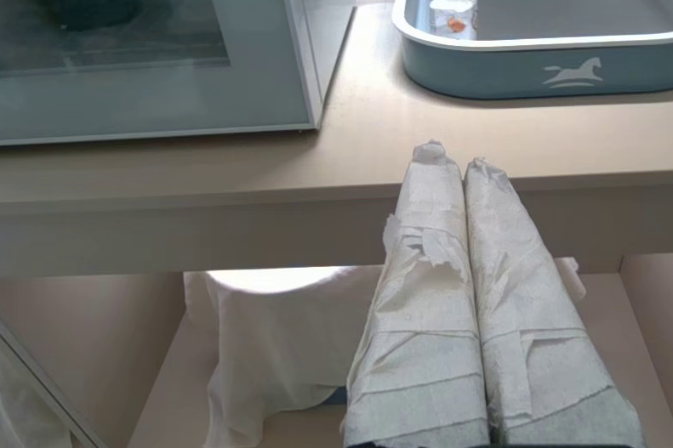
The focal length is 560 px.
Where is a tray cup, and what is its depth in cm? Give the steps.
Pixel: (453, 15)
Edge pixels: (431, 17), (476, 17)
Span in the image = 476 − 431 = 45 px
True span ≈ 4.6 cm
Distance = focal length × true span / span in the image = 560 × 4.6 / 45 = 57.2 cm
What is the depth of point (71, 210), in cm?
48.0
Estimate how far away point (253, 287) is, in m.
0.724
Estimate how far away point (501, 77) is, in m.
0.537
